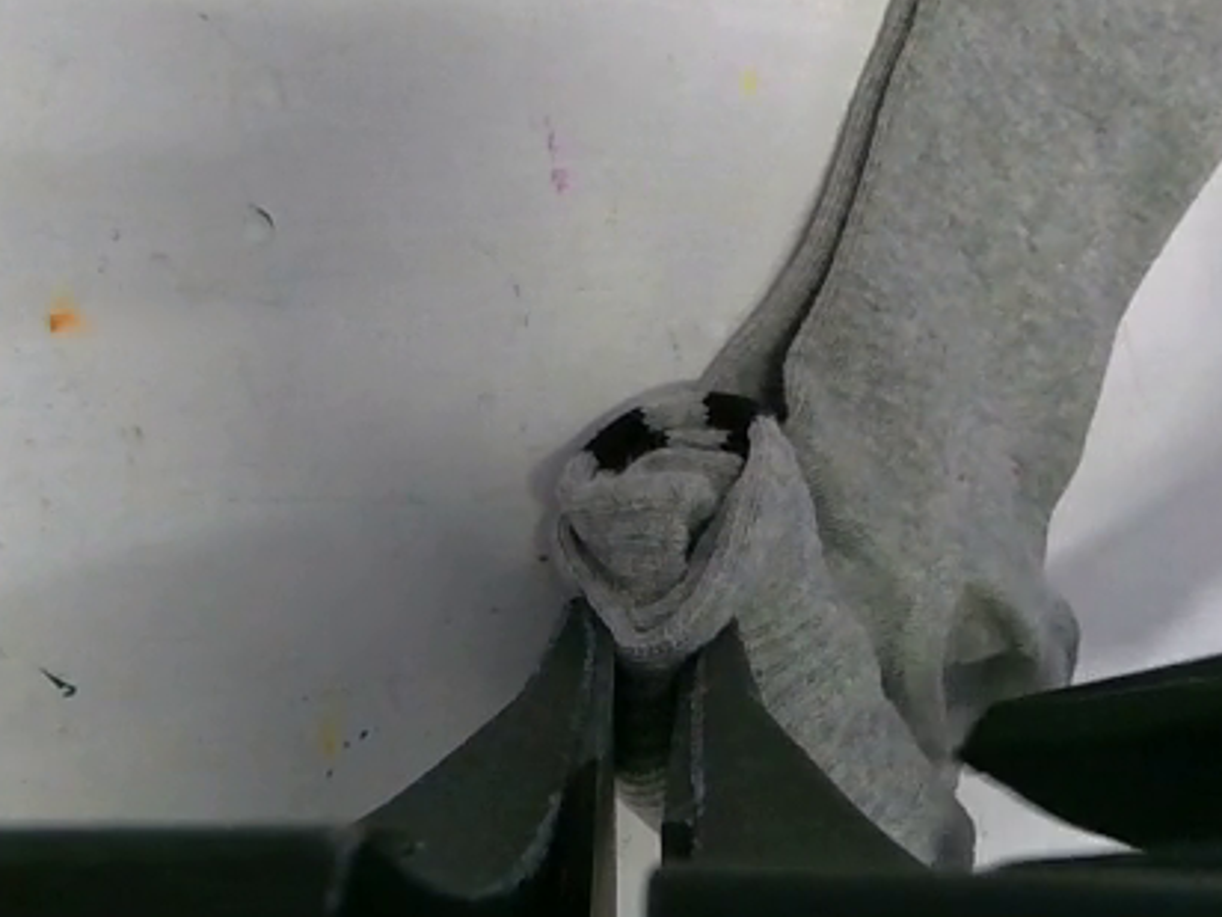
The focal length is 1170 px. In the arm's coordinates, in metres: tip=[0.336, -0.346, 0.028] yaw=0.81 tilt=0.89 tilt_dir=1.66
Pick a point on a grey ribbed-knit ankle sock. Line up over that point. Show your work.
Grey ribbed-knit ankle sock: at (1101, 13)
Spot straight below the gripper: (592, 596)
Gap right in the image ≈ 0.093 m
Gap up in the image ≈ 0.084 m
Image right, in the arm's axes = (cos(yaw), sin(yaw)) = (cos(0.81), sin(0.81)) = (0.689, 0.724)
Image up, in the arm's axes = (-sin(yaw), cos(yaw)) = (-0.724, 0.689)
Move = gap right × image right + gap up × image up = 0.093 × (0.689, 0.724) + 0.084 × (-0.724, 0.689) = (0.003, 0.125) m
Goal = tip + move = (0.336, -0.346) + (0.003, 0.125) = (0.339, -0.221) m
Distance to move = √(0.003² + 0.125²) = 0.125 m
Lined up before the move (within 0.02 m)? 0.125 ≥ 0.02, so no
